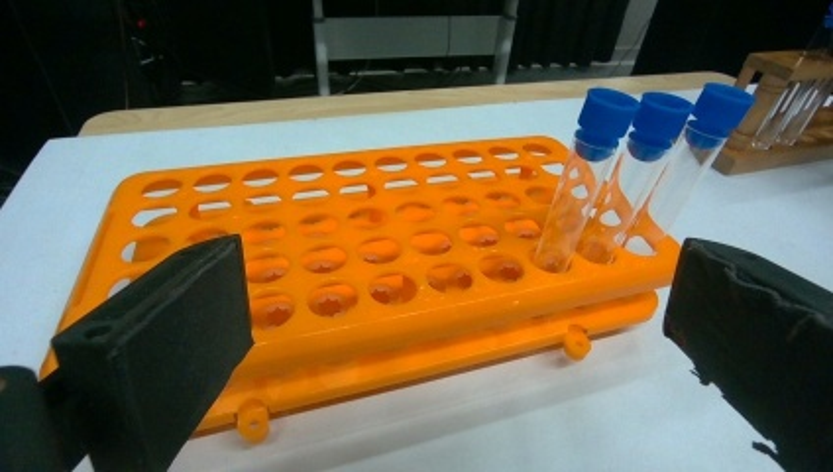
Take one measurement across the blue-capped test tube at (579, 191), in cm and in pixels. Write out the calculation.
Actual size ≈ 7.2 cm
Opposite edges: (552, 270), (616, 90)
Apparent size = √((616 − 552)² + (270 − 90)²) = 191 px
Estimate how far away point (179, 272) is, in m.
0.07
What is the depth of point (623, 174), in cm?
15.9
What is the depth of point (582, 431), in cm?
17.2
